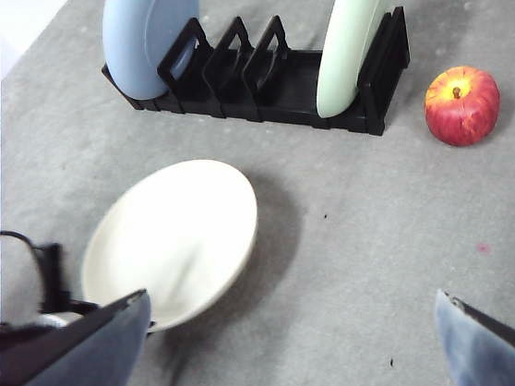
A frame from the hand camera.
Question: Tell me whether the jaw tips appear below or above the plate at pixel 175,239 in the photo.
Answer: The jaw tips appear below the plate at pixel 175,239 in the photo.

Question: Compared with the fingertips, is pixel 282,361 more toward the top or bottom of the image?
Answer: Pixel 282,361 is nearer the bottom of the image than the fingertips.

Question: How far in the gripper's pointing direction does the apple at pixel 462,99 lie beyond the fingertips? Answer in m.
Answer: 0.292 m.

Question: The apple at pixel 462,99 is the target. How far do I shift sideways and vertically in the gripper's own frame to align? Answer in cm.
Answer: Go 15.1 cm right and 3.6 cm up.

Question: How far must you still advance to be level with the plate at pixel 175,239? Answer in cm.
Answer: Still 31.5 cm.

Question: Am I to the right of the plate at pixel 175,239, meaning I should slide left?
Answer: Yes.

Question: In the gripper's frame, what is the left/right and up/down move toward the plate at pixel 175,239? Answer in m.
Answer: Move the gripper 0.142 m left and 0.118 m down.

